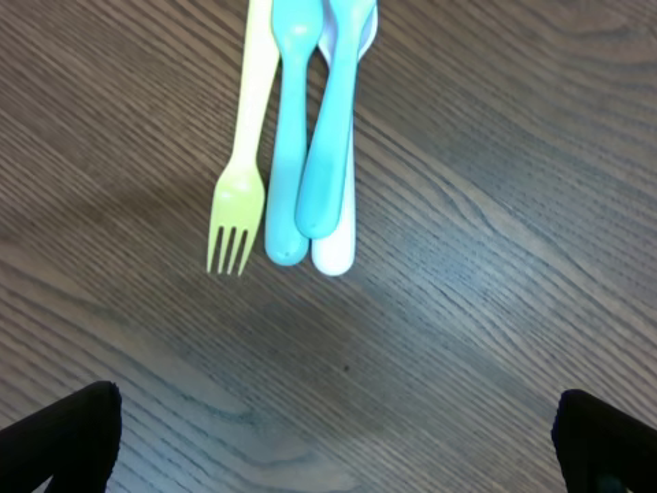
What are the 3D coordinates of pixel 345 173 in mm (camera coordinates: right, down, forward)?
(8, -36, 217)

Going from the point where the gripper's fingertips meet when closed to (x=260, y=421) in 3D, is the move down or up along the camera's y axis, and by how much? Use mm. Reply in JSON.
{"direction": "down", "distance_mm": 56}

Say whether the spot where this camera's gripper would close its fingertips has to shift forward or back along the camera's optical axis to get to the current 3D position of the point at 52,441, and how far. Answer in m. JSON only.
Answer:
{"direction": "back", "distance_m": 0.021}

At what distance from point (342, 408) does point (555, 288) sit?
129 millimetres

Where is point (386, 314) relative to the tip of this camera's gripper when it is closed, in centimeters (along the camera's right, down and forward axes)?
(2.9, 0.1, 13.6)

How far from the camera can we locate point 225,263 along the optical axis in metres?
0.230

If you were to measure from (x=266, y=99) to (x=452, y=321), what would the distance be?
5.87 inches

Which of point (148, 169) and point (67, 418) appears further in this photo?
point (148, 169)

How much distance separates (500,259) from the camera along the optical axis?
9.13 inches

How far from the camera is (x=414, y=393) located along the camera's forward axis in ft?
0.754

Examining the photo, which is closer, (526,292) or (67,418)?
(67,418)

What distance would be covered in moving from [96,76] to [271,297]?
0.482ft

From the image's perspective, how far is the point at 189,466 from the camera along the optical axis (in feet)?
0.747

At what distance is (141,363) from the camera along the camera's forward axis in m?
0.229

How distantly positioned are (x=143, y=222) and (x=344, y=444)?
0.507 feet

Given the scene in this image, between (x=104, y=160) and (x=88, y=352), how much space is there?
0.099 m

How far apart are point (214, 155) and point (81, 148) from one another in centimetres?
6.8

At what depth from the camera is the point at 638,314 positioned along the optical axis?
232mm

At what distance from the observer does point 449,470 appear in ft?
0.750

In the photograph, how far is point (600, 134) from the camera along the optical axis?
0.234 m

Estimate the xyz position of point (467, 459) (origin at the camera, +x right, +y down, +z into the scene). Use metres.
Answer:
(0.073, 0.111, 0.229)

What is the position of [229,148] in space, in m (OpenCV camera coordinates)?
(-0.051, -0.051, 0.232)

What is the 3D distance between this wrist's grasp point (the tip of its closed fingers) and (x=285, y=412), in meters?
0.146

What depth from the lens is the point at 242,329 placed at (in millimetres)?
230

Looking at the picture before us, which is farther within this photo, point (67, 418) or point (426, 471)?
point (426, 471)
